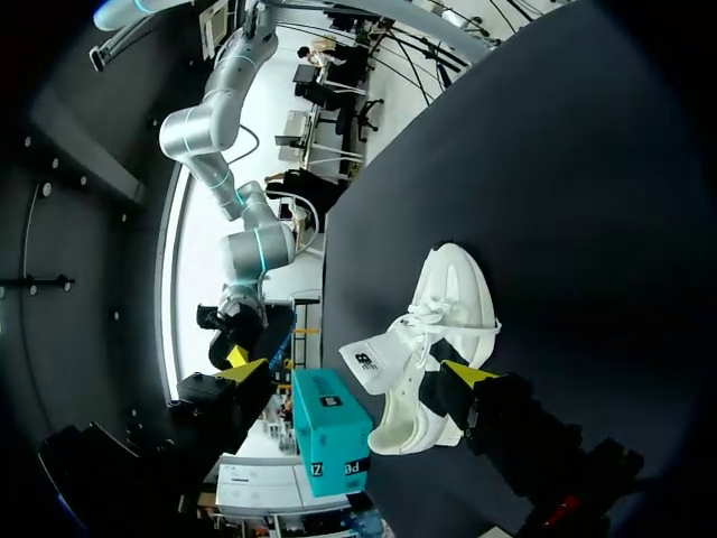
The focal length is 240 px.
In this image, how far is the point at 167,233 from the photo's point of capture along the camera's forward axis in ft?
7.79

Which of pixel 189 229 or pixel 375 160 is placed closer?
pixel 375 160

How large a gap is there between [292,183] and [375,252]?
197.7 centimetres

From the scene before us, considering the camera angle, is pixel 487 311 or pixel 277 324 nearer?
pixel 487 311

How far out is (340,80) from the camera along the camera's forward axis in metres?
3.07

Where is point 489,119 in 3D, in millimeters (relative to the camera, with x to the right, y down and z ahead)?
(186, -218, 239)

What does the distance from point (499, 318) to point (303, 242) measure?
10.076 feet

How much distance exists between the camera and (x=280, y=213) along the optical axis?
302.2cm

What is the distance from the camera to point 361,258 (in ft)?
2.17

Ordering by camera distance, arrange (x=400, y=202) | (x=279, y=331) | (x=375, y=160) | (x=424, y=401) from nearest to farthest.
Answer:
(x=424, y=401), (x=279, y=331), (x=400, y=202), (x=375, y=160)

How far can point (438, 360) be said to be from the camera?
24.3 centimetres

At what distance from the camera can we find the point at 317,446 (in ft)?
1.48

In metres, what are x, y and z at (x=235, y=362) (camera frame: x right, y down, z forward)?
(-0.153, 0.112, 0.260)

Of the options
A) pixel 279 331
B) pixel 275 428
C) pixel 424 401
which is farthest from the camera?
pixel 275 428

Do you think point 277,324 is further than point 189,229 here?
No

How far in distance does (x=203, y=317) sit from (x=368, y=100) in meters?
3.67

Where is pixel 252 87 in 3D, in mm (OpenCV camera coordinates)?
(-1877, -3396, 2978)

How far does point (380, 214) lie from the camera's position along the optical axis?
1.849ft

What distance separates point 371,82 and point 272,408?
524.4cm

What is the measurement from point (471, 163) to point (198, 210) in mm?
3589

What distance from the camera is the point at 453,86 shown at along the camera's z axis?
0.30 meters

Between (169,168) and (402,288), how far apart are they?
363.5cm

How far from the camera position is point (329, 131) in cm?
343.7
